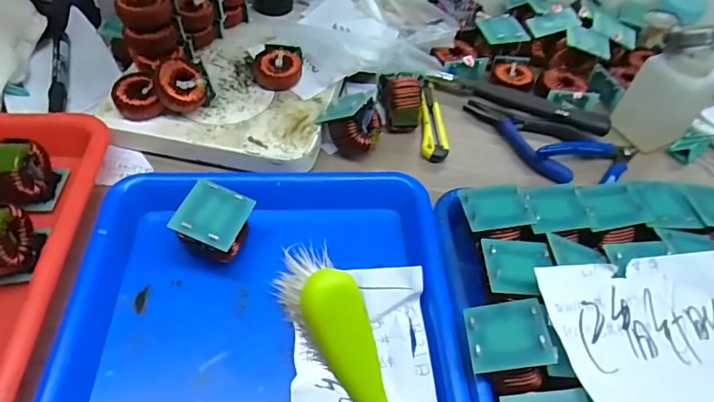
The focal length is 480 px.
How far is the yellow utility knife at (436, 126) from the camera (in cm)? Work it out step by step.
Edge pixels: (432, 83), (433, 162)
Physical span across the line of sight ≈ 7.9 cm
Apparent span = sqrt((433 - 432)^2 + (162 - 83)^2) = 79 px
Distance = focal length * physical span / apparent span = 480 * 7.9 / 79 = 48.0 cm
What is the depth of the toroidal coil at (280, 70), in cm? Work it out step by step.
Edge pixels: (252, 68), (302, 68)
Physical span across the line of sight ≈ 4.8 cm
Apparent span = 302 - 252 = 50 px
Distance = focal length * physical span / apparent span = 480 * 4.8 / 50 = 46.1 cm
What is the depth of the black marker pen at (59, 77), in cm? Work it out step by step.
Edge pixels: (62, 33), (57, 112)
Physical span across the line of sight ≈ 8.0 cm
Apparent span = sqrt((62 - 57)^2 + (112 - 33)^2) = 79 px
Distance = focal length * physical span / apparent span = 480 * 8.0 / 79 = 48.6 cm
